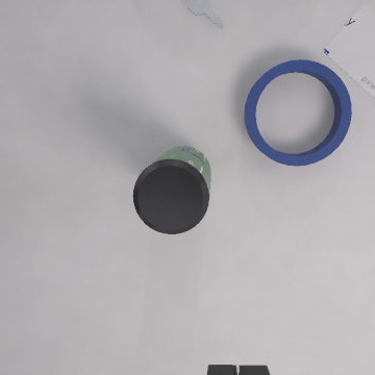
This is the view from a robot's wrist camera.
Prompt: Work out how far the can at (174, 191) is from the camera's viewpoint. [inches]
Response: 12 inches

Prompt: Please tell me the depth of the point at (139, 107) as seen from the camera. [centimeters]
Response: 43 centimeters

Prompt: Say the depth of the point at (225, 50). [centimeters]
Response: 42 centimeters

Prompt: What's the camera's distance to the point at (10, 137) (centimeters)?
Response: 44 centimeters

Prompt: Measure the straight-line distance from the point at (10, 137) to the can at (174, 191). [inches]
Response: 9 inches

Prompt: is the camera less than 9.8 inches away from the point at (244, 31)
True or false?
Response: false

